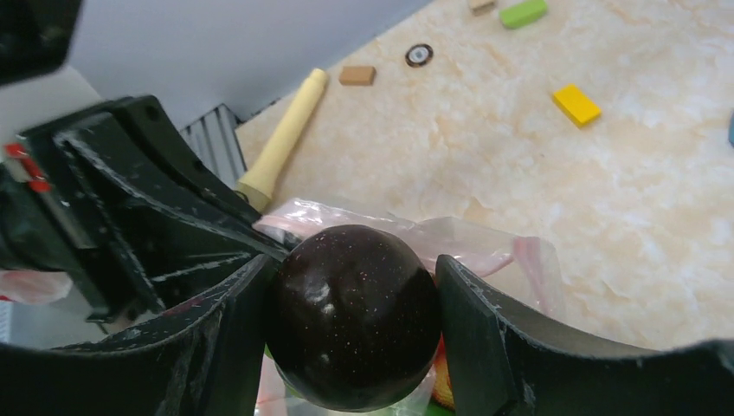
Prompt: Would you say the yellow block @ column 572, row 101 is less than 0.7m from the gripper's fingertips?
Response: yep

Prompt: Can you tell me the distance from the gripper's fingers to the dark purple round fruit @ column 352, row 327? Tell me briefly.
Response: Right now, the dark purple round fruit @ column 352, row 327 is 0.04m from the gripper tips.

